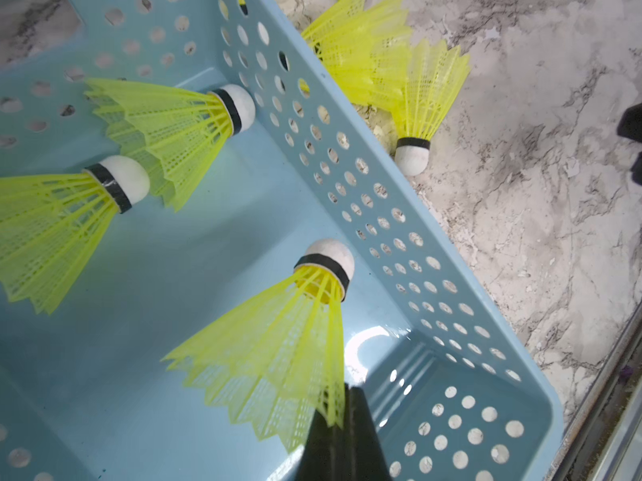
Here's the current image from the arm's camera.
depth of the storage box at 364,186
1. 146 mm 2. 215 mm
1
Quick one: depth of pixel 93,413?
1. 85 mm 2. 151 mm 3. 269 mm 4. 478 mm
2
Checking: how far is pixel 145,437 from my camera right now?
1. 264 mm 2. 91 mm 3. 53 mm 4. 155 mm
4
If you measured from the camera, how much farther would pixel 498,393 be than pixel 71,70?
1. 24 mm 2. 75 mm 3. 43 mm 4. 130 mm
1
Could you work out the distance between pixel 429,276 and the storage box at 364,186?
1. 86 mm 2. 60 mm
2
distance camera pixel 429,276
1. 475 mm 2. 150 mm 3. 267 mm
2
